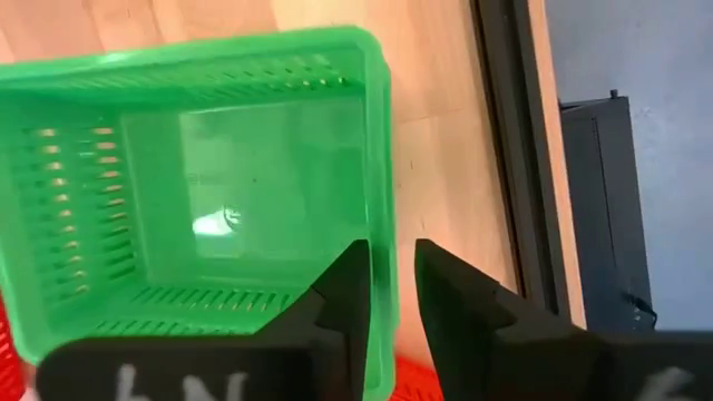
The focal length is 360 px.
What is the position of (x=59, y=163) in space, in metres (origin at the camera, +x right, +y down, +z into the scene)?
(-0.127, -0.016, 0.152)

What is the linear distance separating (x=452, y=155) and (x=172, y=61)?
0.443 feet

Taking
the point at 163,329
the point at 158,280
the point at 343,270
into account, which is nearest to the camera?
the point at 343,270

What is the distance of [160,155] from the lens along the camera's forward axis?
0.189 m

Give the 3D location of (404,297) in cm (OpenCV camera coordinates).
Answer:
(2.8, 5.6, 20.5)

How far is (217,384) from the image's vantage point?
0.035 metres

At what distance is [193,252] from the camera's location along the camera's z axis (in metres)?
0.199

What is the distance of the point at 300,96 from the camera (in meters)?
0.171

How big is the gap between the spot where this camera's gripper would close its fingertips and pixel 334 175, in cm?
8.2

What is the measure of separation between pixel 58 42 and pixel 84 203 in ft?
0.291

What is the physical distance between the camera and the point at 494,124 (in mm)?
183

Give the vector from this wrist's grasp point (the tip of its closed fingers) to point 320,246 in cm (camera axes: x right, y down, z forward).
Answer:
(-2.9, 0.6, 7.9)

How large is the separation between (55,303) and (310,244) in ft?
0.369

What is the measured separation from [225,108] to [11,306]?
0.118 m

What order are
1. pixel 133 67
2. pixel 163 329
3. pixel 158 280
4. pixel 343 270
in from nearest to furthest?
pixel 343 270, pixel 133 67, pixel 163 329, pixel 158 280

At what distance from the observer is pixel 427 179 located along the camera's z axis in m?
0.193

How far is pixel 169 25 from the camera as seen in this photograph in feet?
0.589

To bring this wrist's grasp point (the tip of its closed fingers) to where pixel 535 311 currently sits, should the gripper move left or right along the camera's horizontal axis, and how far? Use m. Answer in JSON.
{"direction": "right", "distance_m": 0.023}

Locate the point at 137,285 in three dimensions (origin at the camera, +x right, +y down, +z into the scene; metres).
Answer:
(-0.121, 0.047, 0.197)

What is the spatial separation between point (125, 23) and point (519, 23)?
0.635 ft

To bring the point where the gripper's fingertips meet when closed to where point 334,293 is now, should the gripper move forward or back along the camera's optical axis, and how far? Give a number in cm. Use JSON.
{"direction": "back", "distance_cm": 3.7}

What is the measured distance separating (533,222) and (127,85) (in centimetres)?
19.5

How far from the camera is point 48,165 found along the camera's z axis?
148 mm

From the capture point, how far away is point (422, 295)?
95mm

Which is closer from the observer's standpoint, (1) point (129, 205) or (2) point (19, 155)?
(2) point (19, 155)

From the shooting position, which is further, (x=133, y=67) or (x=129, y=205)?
(x=129, y=205)

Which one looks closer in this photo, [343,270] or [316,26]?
[343,270]
